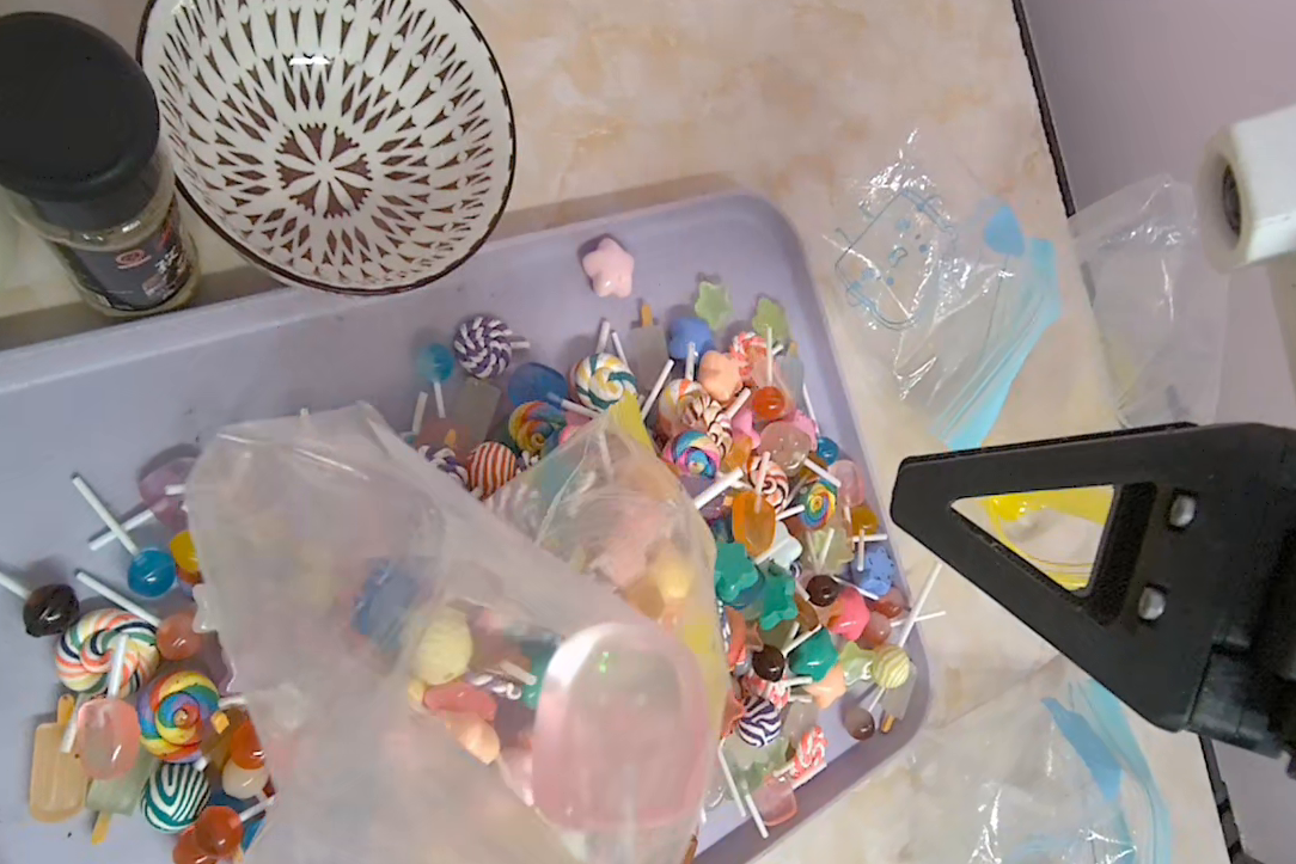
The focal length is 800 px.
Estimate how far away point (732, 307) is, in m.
0.390
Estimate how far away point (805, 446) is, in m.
0.389
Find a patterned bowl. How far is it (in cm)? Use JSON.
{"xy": [316, 59], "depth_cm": 28.8}
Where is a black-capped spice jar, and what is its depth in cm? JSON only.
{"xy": [53, 114], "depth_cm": 17.9}
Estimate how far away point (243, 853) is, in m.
0.263
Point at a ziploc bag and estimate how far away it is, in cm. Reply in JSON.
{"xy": [1041, 831], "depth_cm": 40.0}
